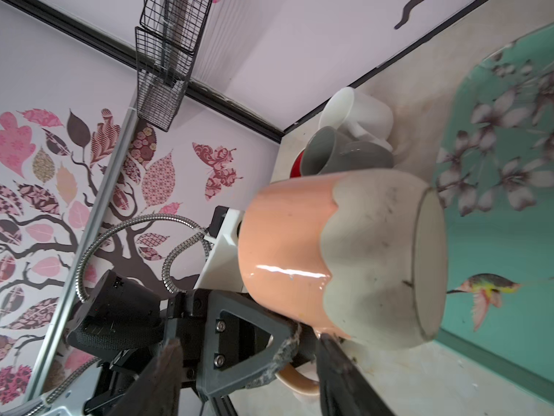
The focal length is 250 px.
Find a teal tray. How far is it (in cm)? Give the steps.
Position in the image: (521, 172)
Edge pixels: (520, 38), (520, 386)
Apparent span = 386 - 38 = 348 px
Real span ≈ 31.5 cm
Depth = focal length * real span / apparent span = 250 * 31.5 / 348 = 22.6 cm
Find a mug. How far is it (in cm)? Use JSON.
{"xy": [343, 244], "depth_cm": 10.5}
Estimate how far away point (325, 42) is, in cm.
50.6
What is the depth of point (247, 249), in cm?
14.5
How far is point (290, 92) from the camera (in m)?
0.666
